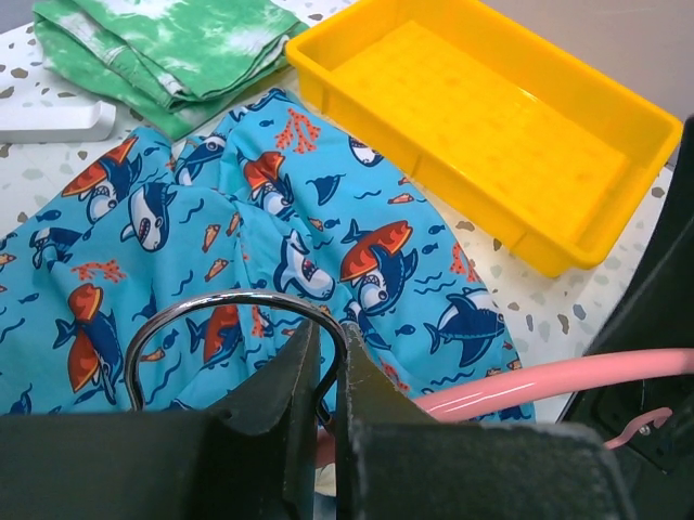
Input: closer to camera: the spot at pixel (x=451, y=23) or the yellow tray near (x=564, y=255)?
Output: The yellow tray near (x=564, y=255)
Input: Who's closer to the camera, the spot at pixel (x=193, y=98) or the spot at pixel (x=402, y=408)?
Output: The spot at pixel (x=402, y=408)
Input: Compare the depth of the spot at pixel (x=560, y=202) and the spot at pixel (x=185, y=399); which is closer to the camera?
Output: The spot at pixel (x=185, y=399)
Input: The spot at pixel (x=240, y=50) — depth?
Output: 447 millimetres
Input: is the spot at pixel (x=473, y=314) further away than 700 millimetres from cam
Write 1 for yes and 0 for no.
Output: 0
